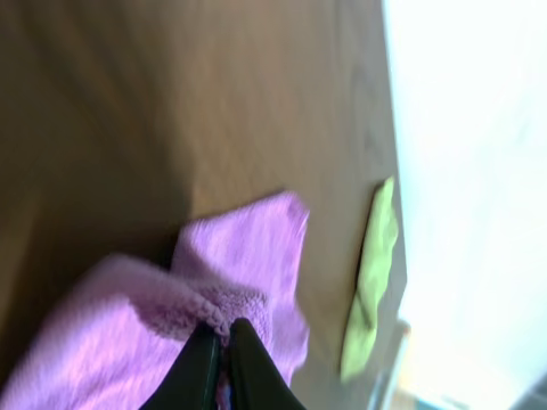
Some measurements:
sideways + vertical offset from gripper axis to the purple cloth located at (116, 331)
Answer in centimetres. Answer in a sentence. The sideways and vertical offset from the gripper's axis to the purple cloth located at (116, 331) is 4.4 cm to the left and 4.7 cm down.
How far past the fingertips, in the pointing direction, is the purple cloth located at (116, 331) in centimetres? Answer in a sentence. The along-axis distance from the fingertips to the purple cloth located at (116, 331) works out to 4.8 cm.
